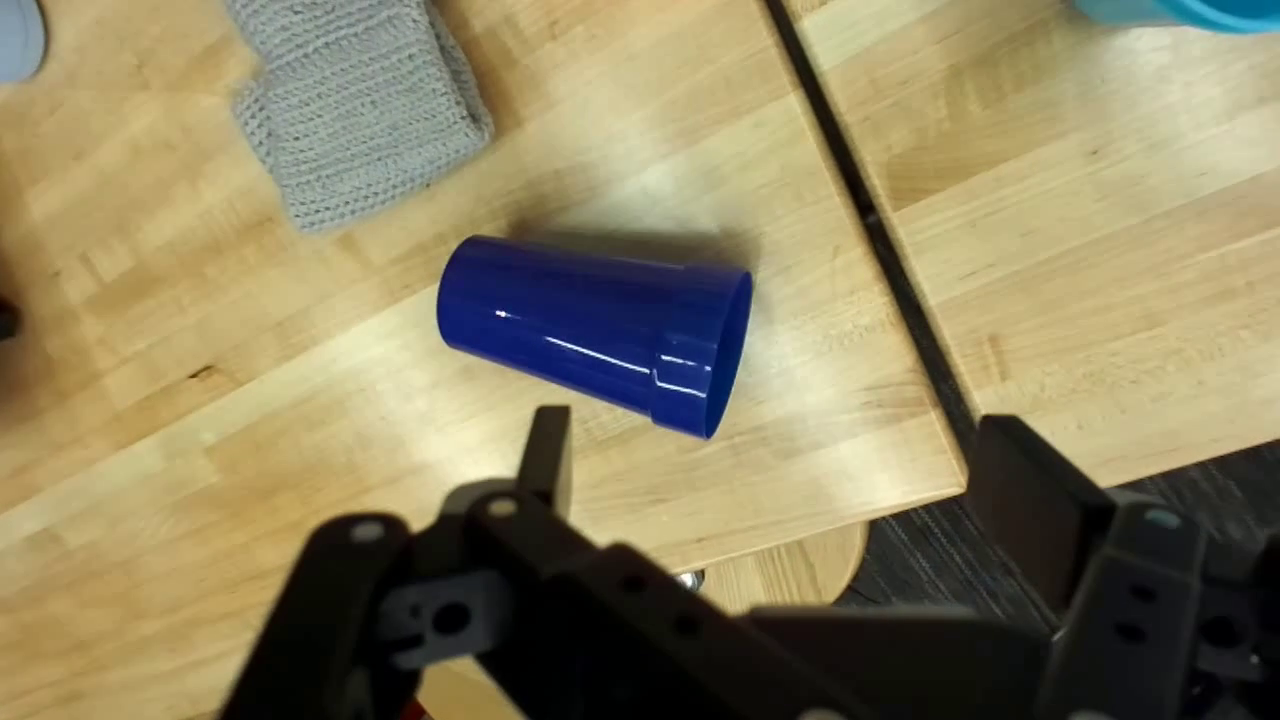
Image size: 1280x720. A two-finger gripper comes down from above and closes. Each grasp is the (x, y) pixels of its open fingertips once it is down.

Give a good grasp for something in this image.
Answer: [[582, 398], [588, 247]]

